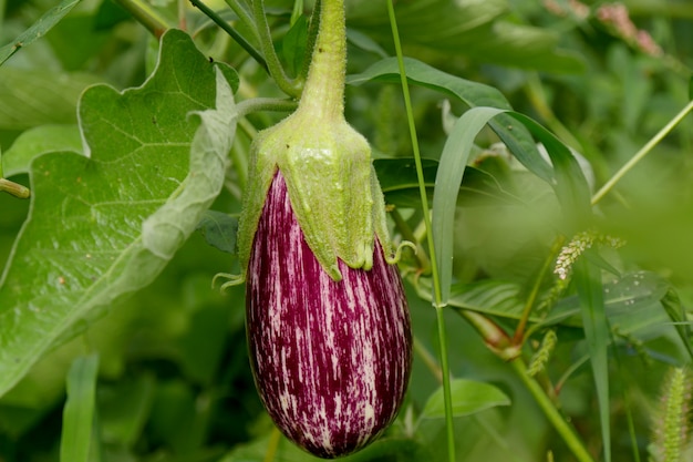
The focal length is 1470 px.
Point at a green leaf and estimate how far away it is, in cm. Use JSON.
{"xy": [468, 98], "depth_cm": 73.0}
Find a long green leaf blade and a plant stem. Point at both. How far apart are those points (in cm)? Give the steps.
Long green leaf blade: pixel (451, 187), depth ≈ 66.4 cm
Plant stem: pixel (265, 105), depth ≈ 69.6 cm
Difference in the image plane ≈ 9.5 cm
Depth difference = 69.6 - 66.4 = 3.2 cm
Distance = √(difference in the image plane² + depth difference²) = √(9.5² + 3.2²) = 10.0 cm
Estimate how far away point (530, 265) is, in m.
0.932
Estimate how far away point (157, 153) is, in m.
0.642
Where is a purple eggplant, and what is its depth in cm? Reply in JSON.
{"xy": [323, 338], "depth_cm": 63.9}
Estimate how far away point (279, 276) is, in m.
0.649
